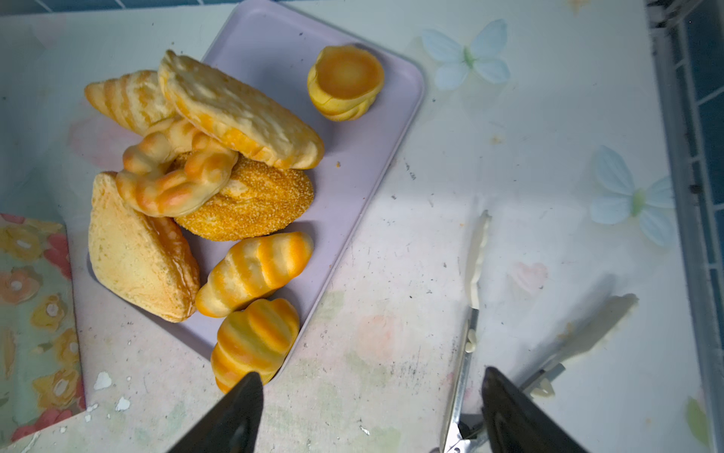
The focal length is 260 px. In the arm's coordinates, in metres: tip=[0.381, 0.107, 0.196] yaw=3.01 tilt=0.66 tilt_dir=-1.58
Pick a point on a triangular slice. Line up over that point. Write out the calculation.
Triangular slice: pixel (144, 263)
Spot straight below the gripper: (381, 320)
Offset right in the image ≈ -0.231 m
Offset up in the image ≈ 0.055 m
Image right, in the arm's axes = (cos(yaw), sin(yaw)) = (cos(3.01), sin(3.01)) = (-0.991, 0.131)
Image up, in the arm's axes = (-sin(yaw), cos(yaw)) = (-0.131, -0.991)
Move = offset right × image right + offset up × image up = -0.231 × (-0.991, 0.131) + 0.055 × (-0.131, -0.991) = (0.222, -0.085) m
Goal = tip + move = (0.381, 0.107) + (0.222, -0.085) = (0.603, 0.022) m
Distance to move = √(0.222² + (-0.085)²) = 0.238 m
Lined up already (within 0.02 m)? 0.238 ≥ 0.02, so no
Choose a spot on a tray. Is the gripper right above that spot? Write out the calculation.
Tray: pixel (270, 41)
Spot straight below the gripper: (381, 320)
Offset right in the image ≈ -0.136 m
Offset up in the image ≈ 0.319 m
Image right, in the arm's axes = (cos(yaw), sin(yaw)) = (cos(3.01), sin(3.01)) = (-0.991, 0.131)
Image up, in the arm's axes = (-sin(yaw), cos(yaw)) = (-0.131, -0.991)
Move = offset right × image right + offset up × image up = -0.136 × (-0.991, 0.131) + 0.319 × (-0.131, -0.991) = (0.093, -0.334) m
Goal = tip + move = (0.381, 0.107) + (0.093, -0.334) = (0.474, -0.227) m
Distance to move = √(0.093² + (-0.334)²) = 0.347 m
Lined up (within 0.02 m)? 0.347 ≥ 0.02, so no
